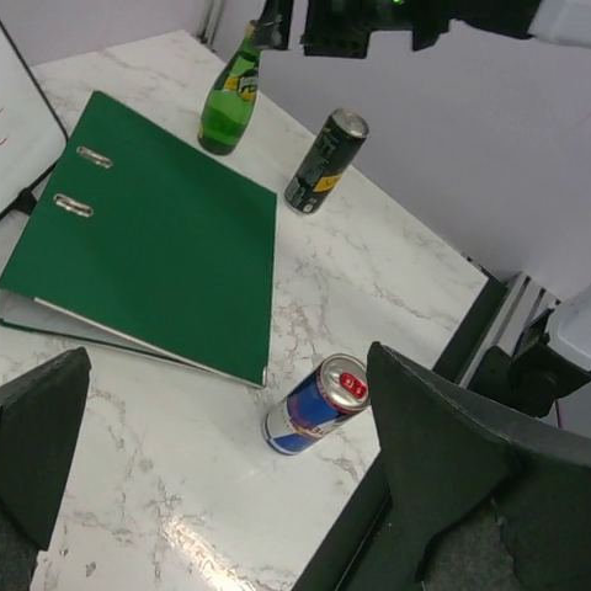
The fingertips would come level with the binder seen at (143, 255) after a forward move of 282 millimeters.
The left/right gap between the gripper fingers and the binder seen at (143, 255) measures 91 millimeters left.
